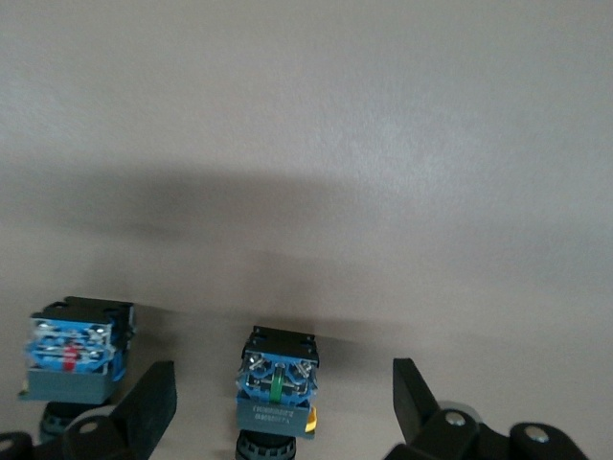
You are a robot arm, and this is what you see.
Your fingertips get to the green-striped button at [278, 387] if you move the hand 0.3 cm to the left, 1.3 cm down and 0.5 cm forward.
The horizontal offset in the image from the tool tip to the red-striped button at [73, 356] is 9.3 cm to the left.
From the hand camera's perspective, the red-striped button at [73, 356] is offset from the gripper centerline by 0.5 cm up.
